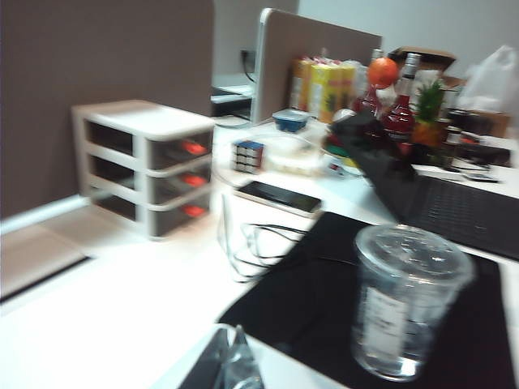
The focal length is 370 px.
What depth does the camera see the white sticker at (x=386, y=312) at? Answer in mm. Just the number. 311
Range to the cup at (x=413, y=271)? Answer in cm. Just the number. 29.1
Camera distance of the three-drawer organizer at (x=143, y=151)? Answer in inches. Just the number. 18.6
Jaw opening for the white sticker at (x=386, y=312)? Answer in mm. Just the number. 38
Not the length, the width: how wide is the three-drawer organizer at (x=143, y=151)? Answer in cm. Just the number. 19.5
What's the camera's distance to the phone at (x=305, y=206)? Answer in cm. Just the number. 66.5
